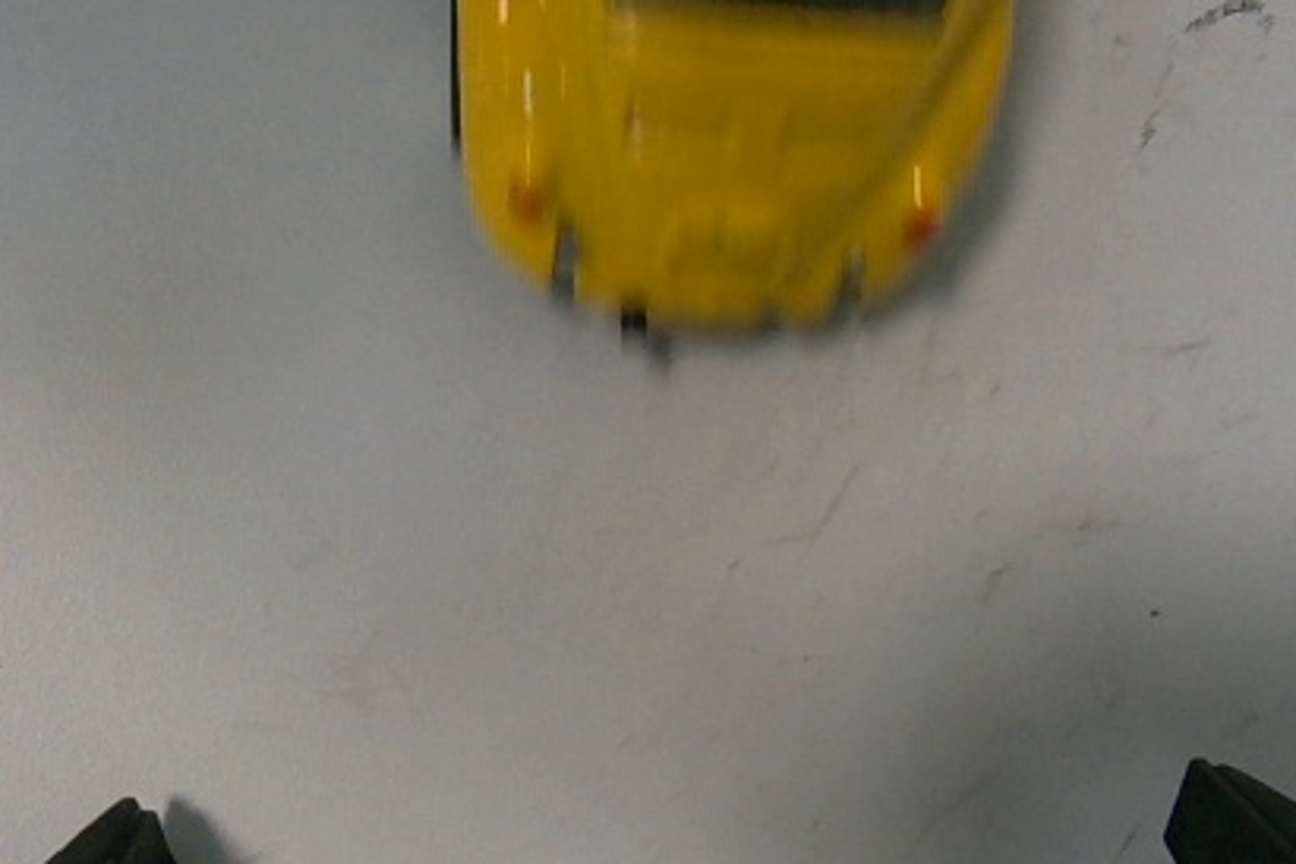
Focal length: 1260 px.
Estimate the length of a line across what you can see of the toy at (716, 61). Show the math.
True span ≈ 4.3 cm
Opposite edges: (452, 61), (1007, 61)
Apparent span = 1007 − 452 = 555 px
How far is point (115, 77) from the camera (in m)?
0.105
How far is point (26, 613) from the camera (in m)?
0.102
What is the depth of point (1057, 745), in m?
0.117
